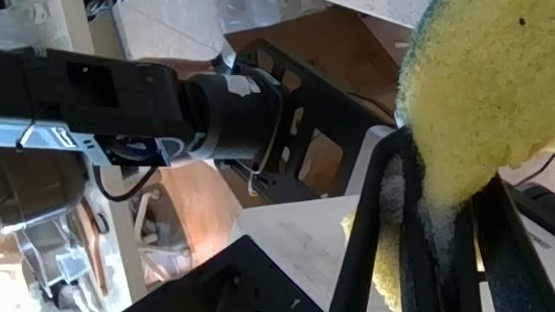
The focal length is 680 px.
The spot at pixel (267, 288) sits 0.339 metres from the camera.
Relative to the camera, the spot at pixel (19, 213) sits at a depth of 1.385 metres.
The camera sees the spot at pixel (279, 302) at a depth of 0.330 metres.
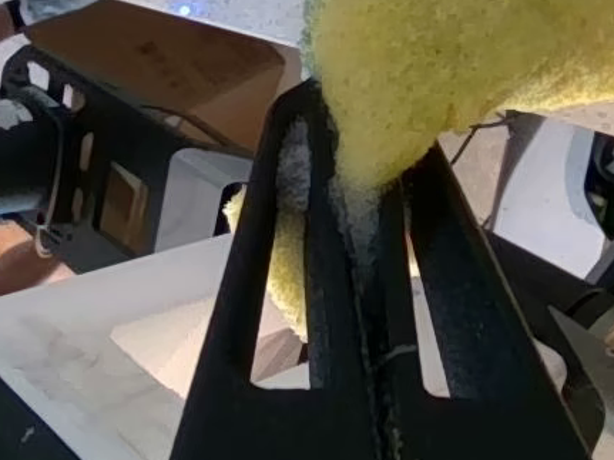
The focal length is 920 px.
The spot at pixel (571, 192) sits 1.176 metres from the camera.
Relative to the camera, the spot at pixel (99, 386) sits at a depth of 0.359 metres.
The camera sees the spot at pixel (540, 141) at a depth of 1.190 metres.
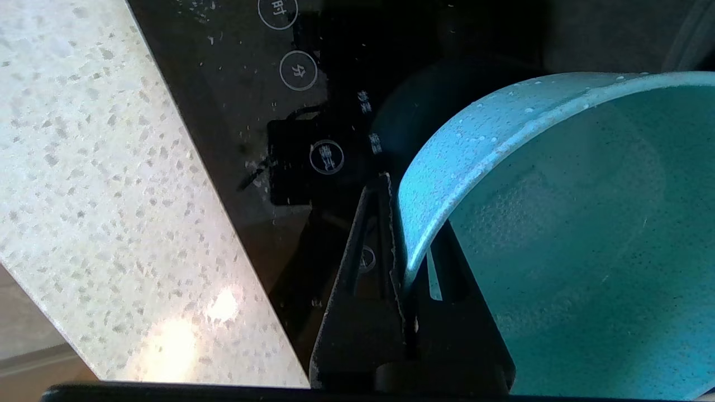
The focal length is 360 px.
The spot at pixel (241, 33) sits 0.149 metres from the camera.
Relative to the camera, the spot at pixel (598, 298) sits at a depth of 0.169 metres.
The camera sees the spot at pixel (233, 69) at a depth of 0.153 metres.
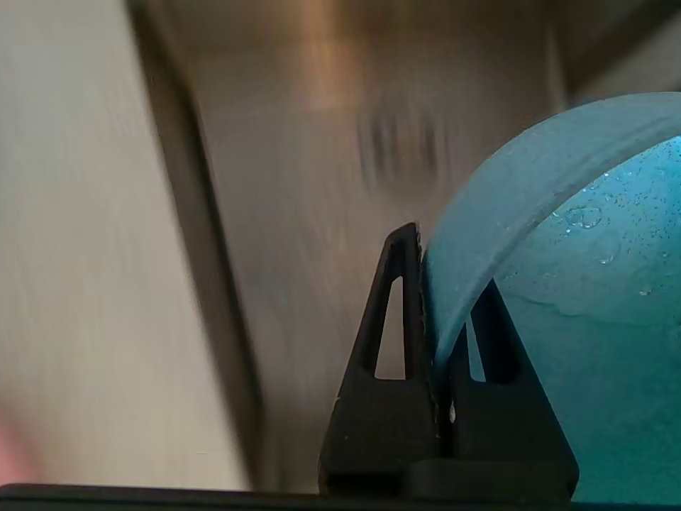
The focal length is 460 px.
The spot at pixel (454, 57) sits 0.624 metres from the camera.
Relative to the camera, the spot at pixel (81, 330) sits at a depth of 0.307 metres.
The camera sees the spot at pixel (150, 161) at a depth of 0.319 metres.
